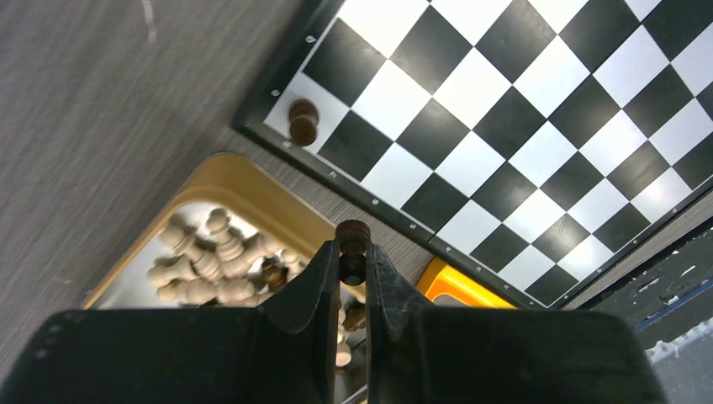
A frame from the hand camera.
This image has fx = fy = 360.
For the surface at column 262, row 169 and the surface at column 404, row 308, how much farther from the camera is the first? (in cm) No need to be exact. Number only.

14

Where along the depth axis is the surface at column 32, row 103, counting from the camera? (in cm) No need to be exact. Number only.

19

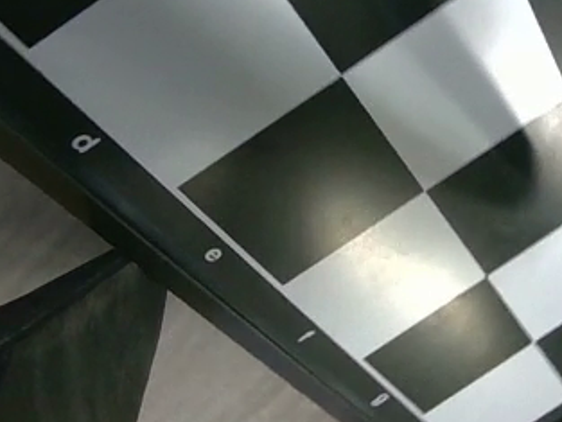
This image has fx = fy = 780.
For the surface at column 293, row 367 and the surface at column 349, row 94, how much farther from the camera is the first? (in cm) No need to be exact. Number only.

5

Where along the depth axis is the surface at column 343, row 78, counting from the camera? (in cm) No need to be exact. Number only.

13

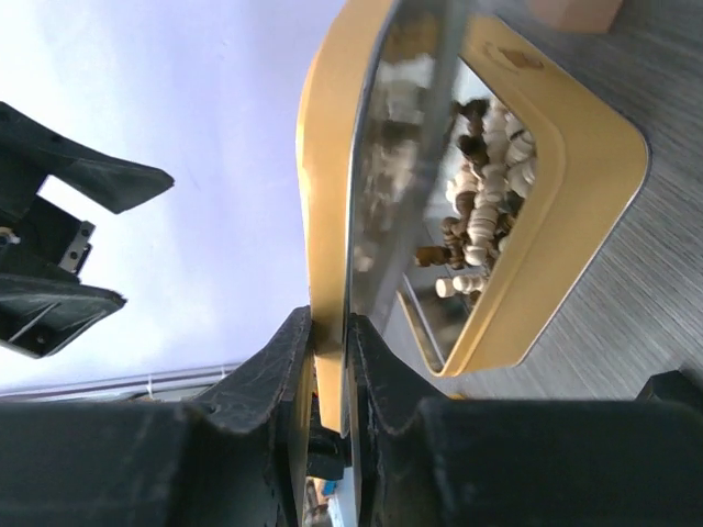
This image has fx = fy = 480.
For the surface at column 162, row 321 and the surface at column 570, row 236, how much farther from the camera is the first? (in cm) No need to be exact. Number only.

56

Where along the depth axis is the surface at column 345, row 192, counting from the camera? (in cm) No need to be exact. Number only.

12

